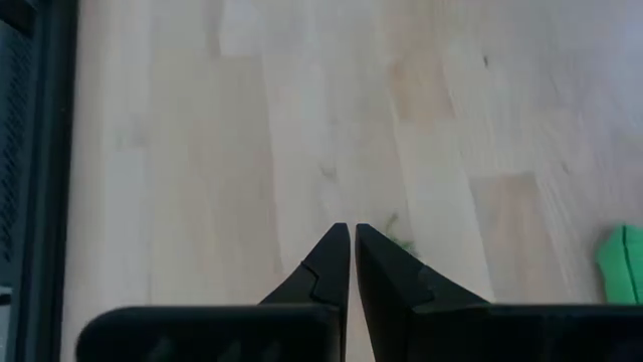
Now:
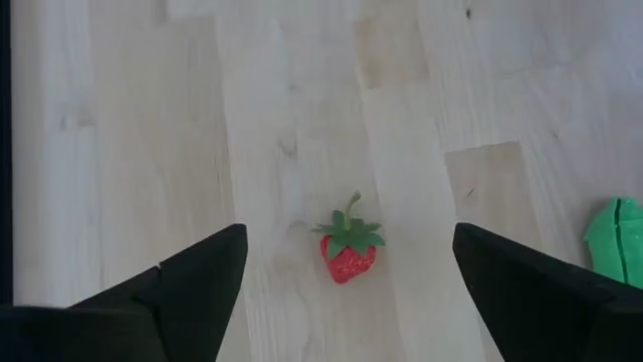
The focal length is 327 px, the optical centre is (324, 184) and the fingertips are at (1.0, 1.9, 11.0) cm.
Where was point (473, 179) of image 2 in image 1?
[495, 203]
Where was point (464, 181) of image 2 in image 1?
[487, 204]
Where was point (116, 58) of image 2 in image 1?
[170, 87]
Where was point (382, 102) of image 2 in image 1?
[413, 135]
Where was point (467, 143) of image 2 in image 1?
[489, 171]
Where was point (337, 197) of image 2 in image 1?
[373, 214]
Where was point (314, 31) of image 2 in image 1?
[352, 73]
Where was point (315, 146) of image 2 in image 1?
[352, 170]
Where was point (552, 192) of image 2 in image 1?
[564, 218]
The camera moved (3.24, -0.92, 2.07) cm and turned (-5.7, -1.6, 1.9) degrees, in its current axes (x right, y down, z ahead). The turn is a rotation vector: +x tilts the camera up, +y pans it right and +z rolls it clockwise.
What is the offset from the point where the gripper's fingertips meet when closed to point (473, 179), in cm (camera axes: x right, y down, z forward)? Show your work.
In image 1: (495, 203)
Lens distortion: small
Corrected for the turn = (495, 203) rotated by (5.7, 1.6, -1.9) degrees = (507, 165)
Shift in x = 507 - 473 = 34 px
Pixels from centre = 507 - 324 = 183 px
Depth = (focal length * move right - pixels from centre * move ahead) / shift = (327 * 3.24 - 183 * 2.07) / 34 = (1059.48 - 378.81) / 34 = 680.67 / 34 = 20.0 cm
Right of the camera = (x - centre x) * depth / focal length = (473 - 324) * 20.0 / 327 = 9.1 cm
Down from the camera = (y - centre y) * depth / focal length = (179 - 184) * 20.0 / 327 = -0.3 cm
Offset = (right, down, depth) - fingertips = (9.1, -0.3, 20.0) - (1.0, 1.9, 11.0) = (8.1, -2.2, 9.0) cm
If I closed now, would that point be between the fingertips? no
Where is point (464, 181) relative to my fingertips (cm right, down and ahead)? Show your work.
In image 1: (487, 204)
Lens distortion: small
Corrected for the turn = (487, 204) rotated by (5.7, 1.6, -1.9) degrees = (499, 166)
Shift in x = 499 - 464 = 35 px
Pixels from centre = 499 - 324 = 175 px
Depth = (focal length * move right - pixels from centre * move ahead) / shift = (327 * 3.24 - 175 * 2.07) / 35 = (1059.48 - 362.25) / 35 = 697.23 / 35 = 19.9 cm
Right of the camera = (x - centre x) * depth / focal length = (464 - 324) * 19.9 / 327 = 8.5 cm
Down from the camera = (y - centre y) * depth / focal length = (181 - 184) * 19.9 / 327 = -0.2 cm
Offset = (right, down, depth) - fingertips = (8.5, -0.2, 19.9) - (1.0, 1.9, 11.0) = (7.5, -2.1, 8.9) cm
If I closed now, would that point be between the fingertips? no
